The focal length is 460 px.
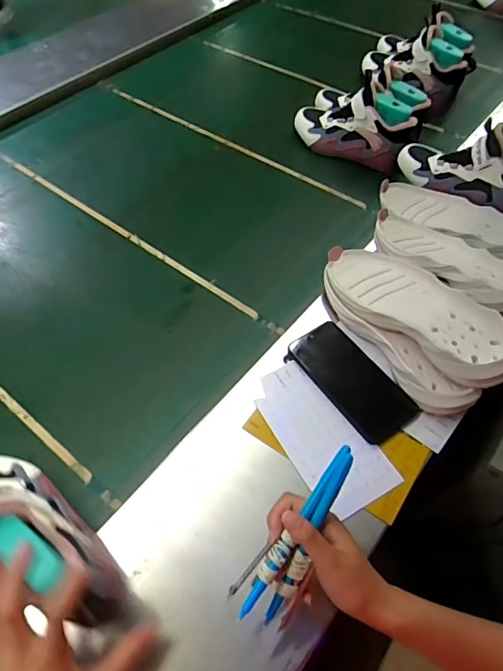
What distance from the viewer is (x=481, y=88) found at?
1.001 metres

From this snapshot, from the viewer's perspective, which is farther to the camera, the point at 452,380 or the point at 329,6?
the point at 329,6

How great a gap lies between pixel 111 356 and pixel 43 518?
28.3 cm

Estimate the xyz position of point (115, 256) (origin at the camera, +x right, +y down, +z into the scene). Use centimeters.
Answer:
(-21.8, -12.6, 73.8)

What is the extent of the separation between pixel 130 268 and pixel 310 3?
1104 mm

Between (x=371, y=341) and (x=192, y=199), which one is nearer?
(x=371, y=341)

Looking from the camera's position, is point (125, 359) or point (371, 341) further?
point (125, 359)

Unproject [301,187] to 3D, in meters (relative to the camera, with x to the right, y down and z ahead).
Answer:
(0.090, -0.268, 0.837)

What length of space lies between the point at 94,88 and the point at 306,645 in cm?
109.4

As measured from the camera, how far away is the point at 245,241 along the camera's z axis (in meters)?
0.789

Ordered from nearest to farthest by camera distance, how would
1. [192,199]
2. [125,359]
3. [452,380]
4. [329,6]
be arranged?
[452,380] < [125,359] < [192,199] < [329,6]

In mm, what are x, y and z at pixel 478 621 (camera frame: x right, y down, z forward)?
(203, 256, 414)

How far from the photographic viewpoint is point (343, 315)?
0.622 metres

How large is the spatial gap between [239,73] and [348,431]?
860mm

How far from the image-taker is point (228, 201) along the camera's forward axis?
831 millimetres

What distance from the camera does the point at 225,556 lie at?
1.567 ft

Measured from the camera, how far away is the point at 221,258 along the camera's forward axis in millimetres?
752

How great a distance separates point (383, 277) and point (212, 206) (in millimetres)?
357

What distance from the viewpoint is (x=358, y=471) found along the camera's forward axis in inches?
20.10

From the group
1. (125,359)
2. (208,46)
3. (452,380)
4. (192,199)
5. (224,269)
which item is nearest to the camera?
(452,380)

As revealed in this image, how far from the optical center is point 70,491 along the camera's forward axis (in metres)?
0.537

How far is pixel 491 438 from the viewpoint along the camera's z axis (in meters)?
0.572

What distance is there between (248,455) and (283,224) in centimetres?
44.2
